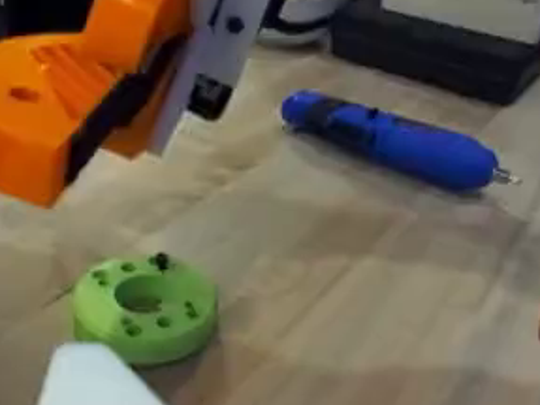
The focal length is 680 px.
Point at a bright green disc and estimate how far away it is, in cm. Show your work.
Pixel: (143, 296)
Opposite edges: (74, 309), (217, 309)
Size in pixels = 217 - 74 = 143 px
Real size ≈ 8.4 cm
Distance = focal length × real size / size in pixels = 680 × 8.4 / 143 = 39.9 cm
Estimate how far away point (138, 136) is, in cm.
27.9
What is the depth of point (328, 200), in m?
0.563
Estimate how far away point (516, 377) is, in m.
0.411
